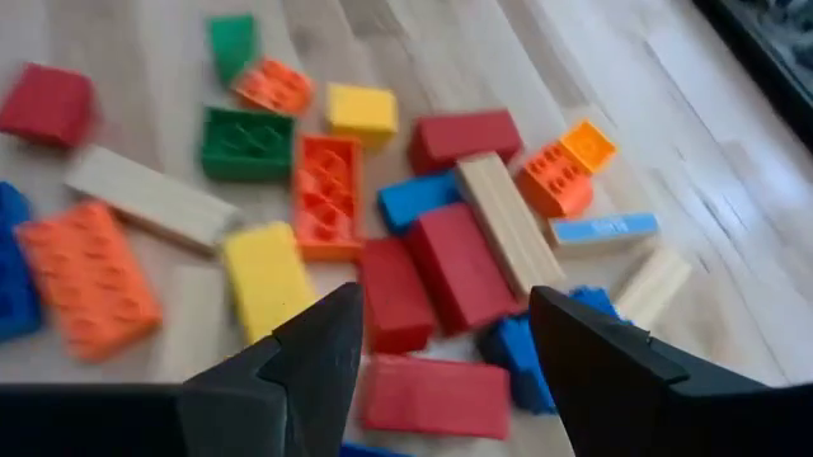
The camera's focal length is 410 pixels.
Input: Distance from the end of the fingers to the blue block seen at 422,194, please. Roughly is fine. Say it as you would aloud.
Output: Five inches.
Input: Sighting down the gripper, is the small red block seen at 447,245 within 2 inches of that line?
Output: Yes.
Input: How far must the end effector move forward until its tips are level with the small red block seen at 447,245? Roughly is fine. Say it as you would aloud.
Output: Four inches.
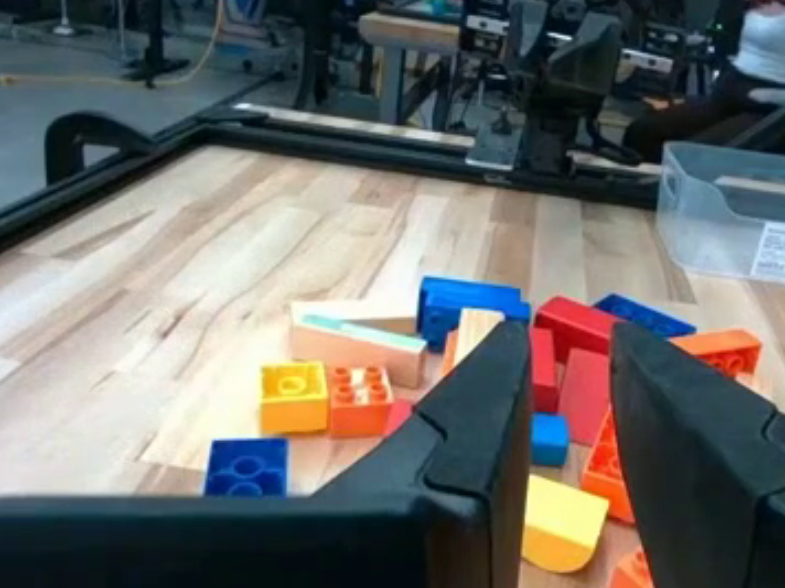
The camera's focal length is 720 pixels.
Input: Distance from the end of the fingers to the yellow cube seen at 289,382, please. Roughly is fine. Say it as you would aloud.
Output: Nine inches.
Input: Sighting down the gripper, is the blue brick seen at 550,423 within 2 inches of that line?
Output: No.
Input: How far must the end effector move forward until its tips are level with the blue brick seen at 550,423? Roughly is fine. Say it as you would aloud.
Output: Seven inches.
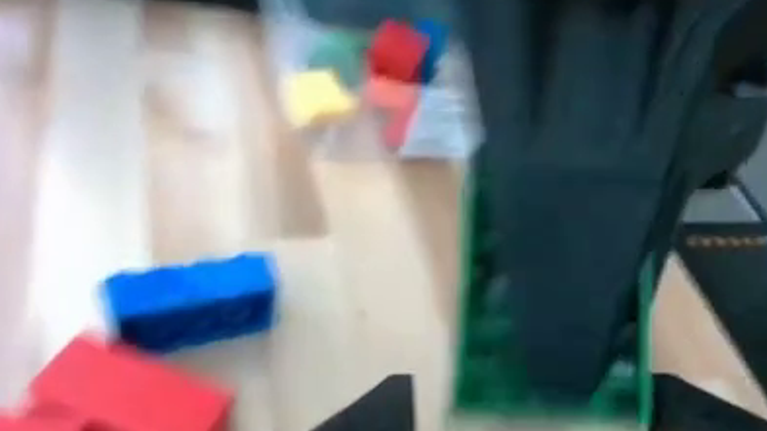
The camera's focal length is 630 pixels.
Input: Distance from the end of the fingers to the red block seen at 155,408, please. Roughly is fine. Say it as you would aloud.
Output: Six inches.
